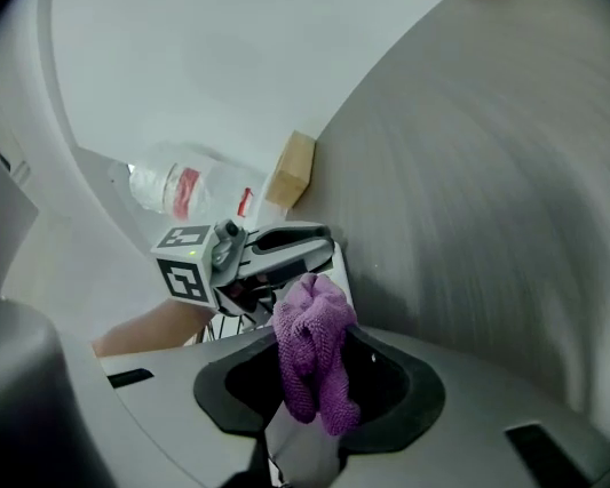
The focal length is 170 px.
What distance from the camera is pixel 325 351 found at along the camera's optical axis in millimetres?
83

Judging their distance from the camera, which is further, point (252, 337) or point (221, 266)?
point (221, 266)

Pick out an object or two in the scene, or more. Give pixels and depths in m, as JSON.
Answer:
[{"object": "cloth", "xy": [313, 346], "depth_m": 0.084}, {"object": "remote", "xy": [334, 262], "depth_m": 0.191}]

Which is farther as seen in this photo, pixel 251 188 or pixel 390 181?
pixel 251 188

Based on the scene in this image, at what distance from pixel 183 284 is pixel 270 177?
0.530 m

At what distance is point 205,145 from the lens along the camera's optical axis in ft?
1.938

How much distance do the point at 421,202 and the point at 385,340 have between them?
0.360 ft

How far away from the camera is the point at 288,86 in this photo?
0.393 meters

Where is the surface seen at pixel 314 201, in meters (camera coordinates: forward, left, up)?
(0.355, -0.019, 0.089)

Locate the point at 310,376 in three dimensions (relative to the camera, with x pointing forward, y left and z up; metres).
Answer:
(0.082, -0.002, -0.073)

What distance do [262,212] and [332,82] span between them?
17.26 inches

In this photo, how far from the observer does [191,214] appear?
543 millimetres

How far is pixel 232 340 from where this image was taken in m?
0.081

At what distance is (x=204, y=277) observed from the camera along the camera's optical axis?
0.150 metres

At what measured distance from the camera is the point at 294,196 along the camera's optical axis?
0.456m

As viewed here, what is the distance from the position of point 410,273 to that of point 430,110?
0.575 feet

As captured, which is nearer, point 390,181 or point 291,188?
point 390,181

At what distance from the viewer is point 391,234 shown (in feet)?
0.466
